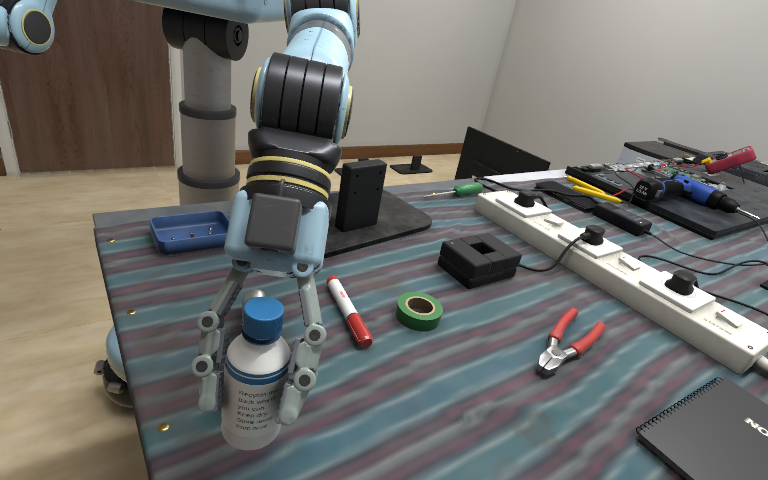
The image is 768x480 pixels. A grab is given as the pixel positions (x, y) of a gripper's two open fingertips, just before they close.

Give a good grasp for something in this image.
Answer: [[541, 331], [592, 359]]

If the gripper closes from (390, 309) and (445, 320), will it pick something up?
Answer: Yes

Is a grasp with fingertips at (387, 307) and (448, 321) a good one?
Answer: Yes

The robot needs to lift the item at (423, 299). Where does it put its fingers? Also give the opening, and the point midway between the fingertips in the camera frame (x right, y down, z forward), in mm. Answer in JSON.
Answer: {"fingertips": [[388, 306], [447, 322]], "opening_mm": 82, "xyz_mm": [46, 102, 618]}

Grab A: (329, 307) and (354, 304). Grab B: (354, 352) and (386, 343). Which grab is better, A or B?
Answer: A

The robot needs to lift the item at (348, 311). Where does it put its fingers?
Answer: [[322, 311], [367, 311]]

